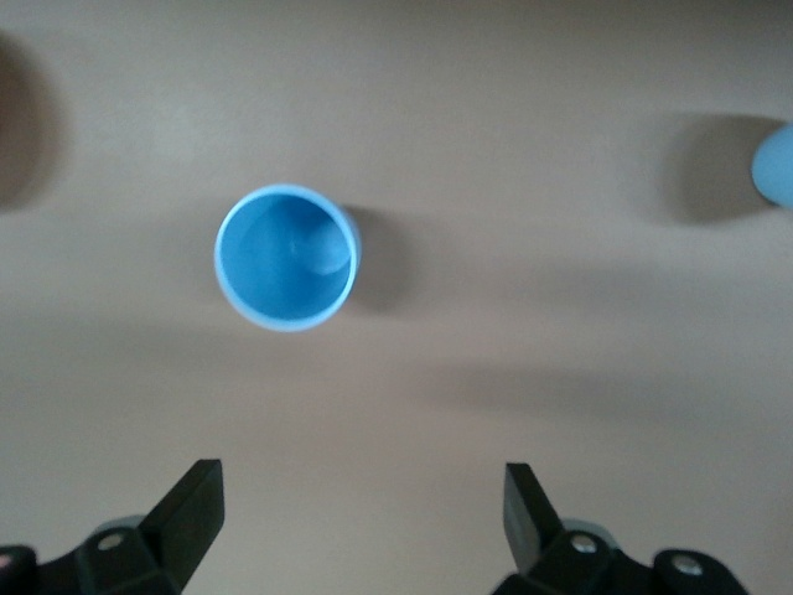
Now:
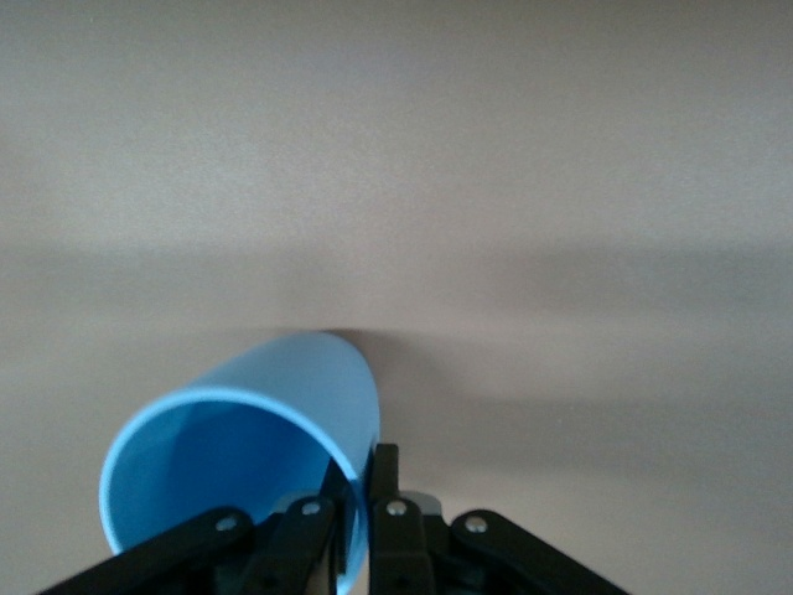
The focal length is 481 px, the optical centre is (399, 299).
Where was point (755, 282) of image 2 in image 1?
[575, 199]
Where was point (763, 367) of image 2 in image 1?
[577, 251]
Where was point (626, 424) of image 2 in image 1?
[498, 282]
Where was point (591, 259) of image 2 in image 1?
[484, 178]
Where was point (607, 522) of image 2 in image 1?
[483, 344]
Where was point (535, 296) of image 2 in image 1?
[450, 198]
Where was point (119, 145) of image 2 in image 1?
[187, 75]
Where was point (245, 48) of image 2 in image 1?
[280, 21]
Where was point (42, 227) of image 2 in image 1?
[126, 126]
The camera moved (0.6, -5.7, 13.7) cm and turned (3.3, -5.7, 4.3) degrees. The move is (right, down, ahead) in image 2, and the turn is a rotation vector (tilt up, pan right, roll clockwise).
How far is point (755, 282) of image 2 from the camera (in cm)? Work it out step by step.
Same point in image 1: (575, 199)
Lens distortion: small
Corrected for the turn = (575, 199) rotated by (-3.3, 5.7, -4.3) degrees = (622, 209)
Shift in x = 622 - 755 = -133 px
Pixels from centre = 622 - 399 = 223 px
Depth = (focal length × move right - pixels from centre × move ahead) / shift = (481 × 0.6 - 223 × 13.7) / (-133) = (288.6 - 3055.1) / (-133) = -2766.5 / (-133) = 20.8 cm
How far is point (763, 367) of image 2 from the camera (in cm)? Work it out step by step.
Same point in image 1: (577, 251)
Lens distortion: small
Corrected for the turn = (577, 251) rotated by (-3.3, 5.7, -4.3) degrees = (629, 262)
Shift in x = 629 - 763 = -134 px
Pixels from centre = 629 - 399 = 230 px
Depth = (focal length × move right - pixels from centre × move ahead) / shift = (481 × 0.6 - 230 × 13.7) / (-134) = (288.6 - 3151) / (-134) = -2862.4 / (-134) = 21.4 cm
